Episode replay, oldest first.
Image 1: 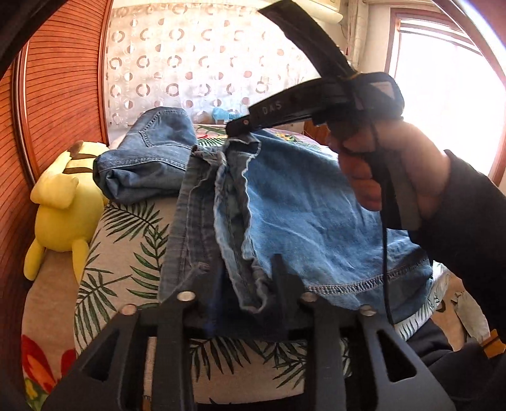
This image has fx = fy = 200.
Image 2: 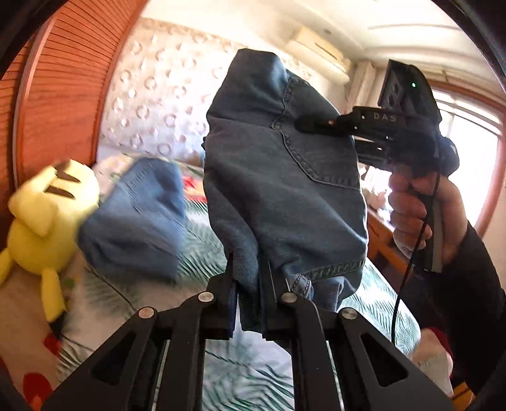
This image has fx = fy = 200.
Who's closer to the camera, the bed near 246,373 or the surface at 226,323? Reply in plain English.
Of the bed near 246,373 and the surface at 226,323, the shallower in depth is the surface at 226,323.

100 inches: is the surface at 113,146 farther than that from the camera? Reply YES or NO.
NO

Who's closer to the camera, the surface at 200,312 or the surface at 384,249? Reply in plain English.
Out of the surface at 200,312 and the surface at 384,249, closest to the camera is the surface at 200,312.

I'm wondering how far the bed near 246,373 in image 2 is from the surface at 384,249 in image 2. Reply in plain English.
Measured point to point, the surface at 384,249 in image 2 and the bed near 246,373 in image 2 are 55.1 inches apart.

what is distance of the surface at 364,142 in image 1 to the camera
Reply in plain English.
The surface at 364,142 in image 1 lies at roughly 4.3 inches from the camera.

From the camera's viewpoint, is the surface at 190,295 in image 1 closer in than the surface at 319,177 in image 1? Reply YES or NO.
YES

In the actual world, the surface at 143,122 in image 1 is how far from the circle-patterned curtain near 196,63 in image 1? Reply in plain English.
As the crow flies, the surface at 143,122 in image 1 to the circle-patterned curtain near 196,63 in image 1 is 65.3 inches.

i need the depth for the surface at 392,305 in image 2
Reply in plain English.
The camera depth at the surface at 392,305 in image 2 is 13.2 inches.

